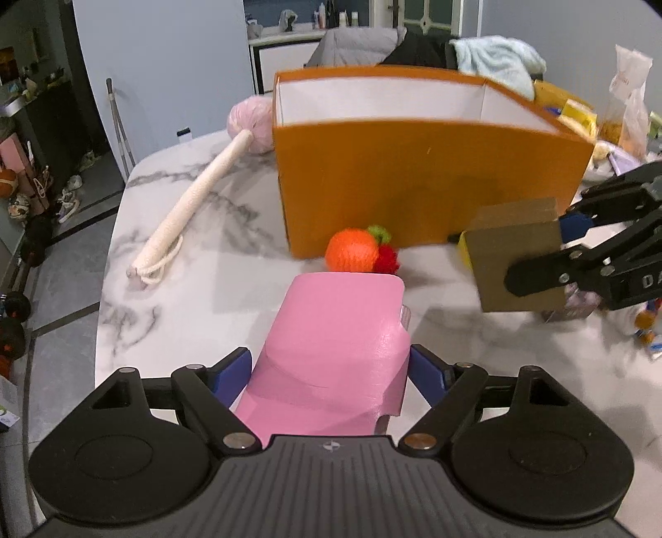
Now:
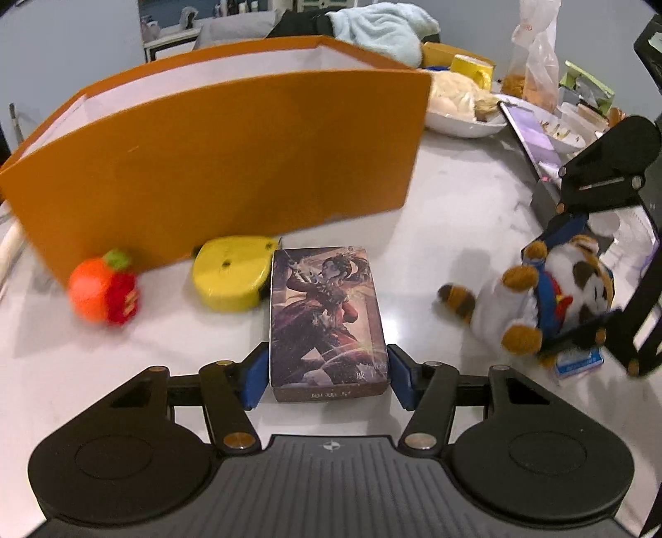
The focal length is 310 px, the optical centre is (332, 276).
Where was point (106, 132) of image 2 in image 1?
[413, 130]
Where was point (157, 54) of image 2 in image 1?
[262, 53]
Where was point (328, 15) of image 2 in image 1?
[452, 43]
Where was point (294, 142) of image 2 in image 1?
[520, 175]
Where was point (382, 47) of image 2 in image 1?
[501, 82]
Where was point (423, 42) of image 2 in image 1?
[533, 79]
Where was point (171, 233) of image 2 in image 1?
[421, 222]
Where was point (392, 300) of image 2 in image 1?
hidden
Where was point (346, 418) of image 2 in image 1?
[549, 366]
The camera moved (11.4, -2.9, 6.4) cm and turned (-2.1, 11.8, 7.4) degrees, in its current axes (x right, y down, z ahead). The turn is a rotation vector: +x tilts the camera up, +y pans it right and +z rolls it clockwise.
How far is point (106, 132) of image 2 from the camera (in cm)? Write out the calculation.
In image 1: (413, 130)
Lens distortion: too large to triangulate
Estimated depth ≈ 10.9 cm
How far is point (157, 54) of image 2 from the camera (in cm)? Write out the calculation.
In image 1: (262, 53)
Lens distortion: too large to triangulate
Estimated depth ≈ 109.0 cm
